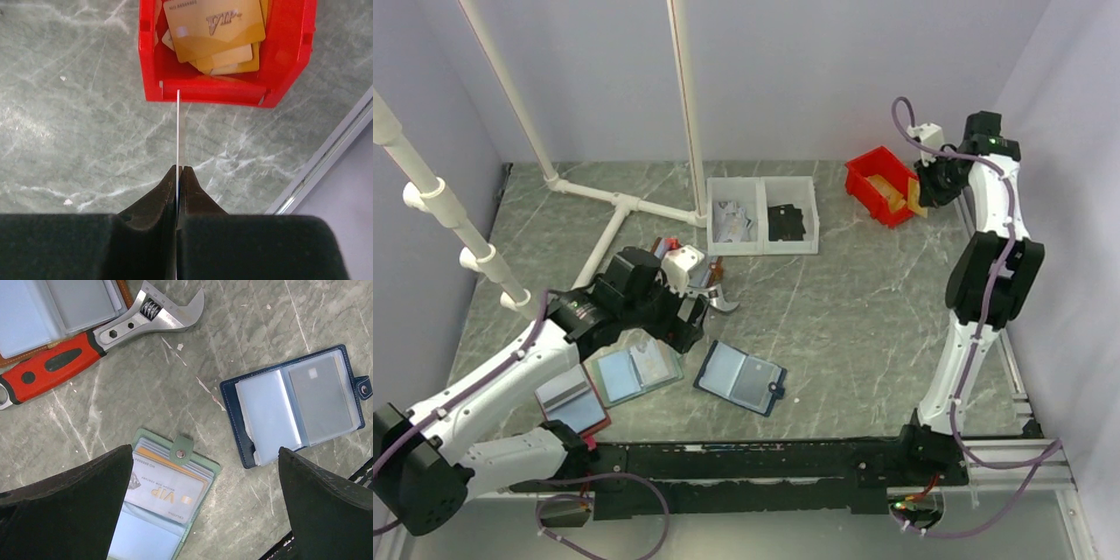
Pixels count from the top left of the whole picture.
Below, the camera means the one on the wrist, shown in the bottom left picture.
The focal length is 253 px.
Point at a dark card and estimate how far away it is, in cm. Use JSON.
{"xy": [321, 394], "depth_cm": 28.3}
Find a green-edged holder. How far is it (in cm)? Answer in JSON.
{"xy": [169, 495], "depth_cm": 28.0}
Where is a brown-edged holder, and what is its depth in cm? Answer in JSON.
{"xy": [27, 309], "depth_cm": 25.5}
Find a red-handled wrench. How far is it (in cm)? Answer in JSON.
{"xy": [85, 344], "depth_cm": 25.8}
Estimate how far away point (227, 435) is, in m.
0.295
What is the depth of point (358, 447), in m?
0.311
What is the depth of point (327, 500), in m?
0.084
